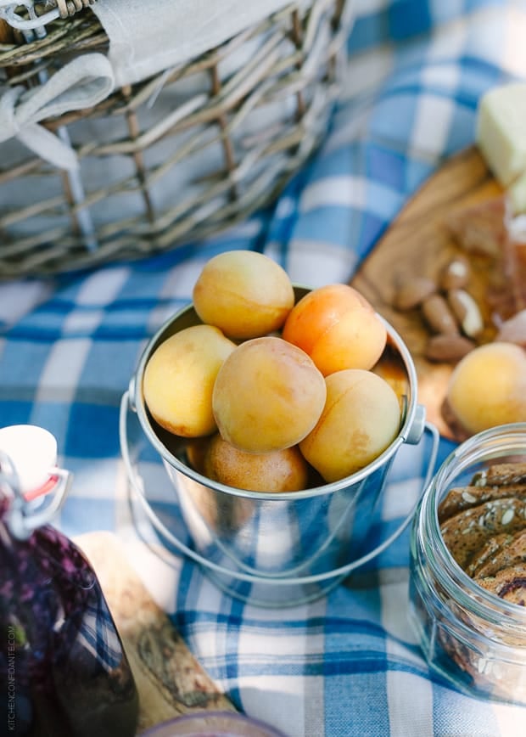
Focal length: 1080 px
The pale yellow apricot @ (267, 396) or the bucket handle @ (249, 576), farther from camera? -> The bucket handle.
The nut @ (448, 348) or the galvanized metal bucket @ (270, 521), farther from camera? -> The nut.
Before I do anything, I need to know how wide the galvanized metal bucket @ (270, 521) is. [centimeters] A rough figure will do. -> 13 cm.
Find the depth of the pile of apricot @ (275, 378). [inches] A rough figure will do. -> 17 in.
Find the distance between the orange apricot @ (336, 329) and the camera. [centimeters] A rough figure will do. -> 46 cm.
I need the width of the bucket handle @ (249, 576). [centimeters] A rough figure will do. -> 13 cm.
